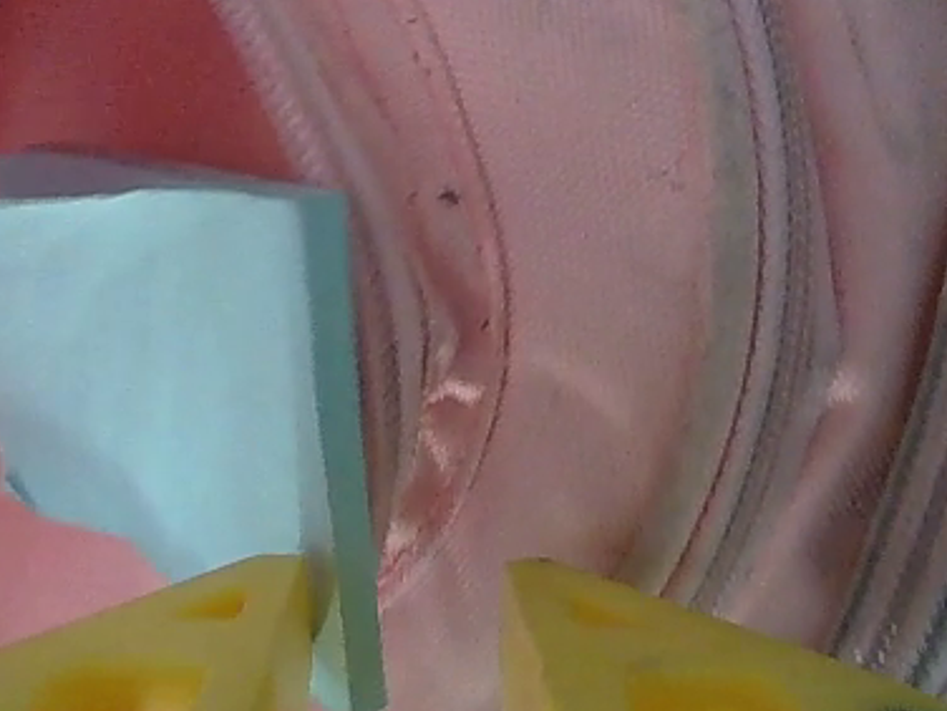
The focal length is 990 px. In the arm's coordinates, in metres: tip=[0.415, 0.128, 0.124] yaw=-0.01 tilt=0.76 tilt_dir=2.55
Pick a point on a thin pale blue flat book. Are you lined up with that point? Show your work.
Thin pale blue flat book: at (157, 351)
Spot straight below the gripper: (579, 510)
Error right in the image: about -0.034 m
Error up in the image: about 0.021 m
Image right, in the arm's axes = (cos(yaw), sin(yaw)) = (cos(-0.01), sin(-0.01)) = (1.000, -0.010)
Image up, in the arm's axes = (-sin(yaw), cos(yaw)) = (0.010, 1.000)
Move = error right * image right + error up * image up = -0.034 * (1.000, -0.010) + 0.021 * (0.010, 1.000) = (-0.034, 0.021) m
New position = tip + move = (0.415, 0.128) + (-0.034, 0.021) = (0.381, 0.149) m
Length of the move = sqrt((-0.034)^2 + 0.021^2) = 0.040 m
Lined up (within 0.02 m)? 0.040 >= 0.02, so no
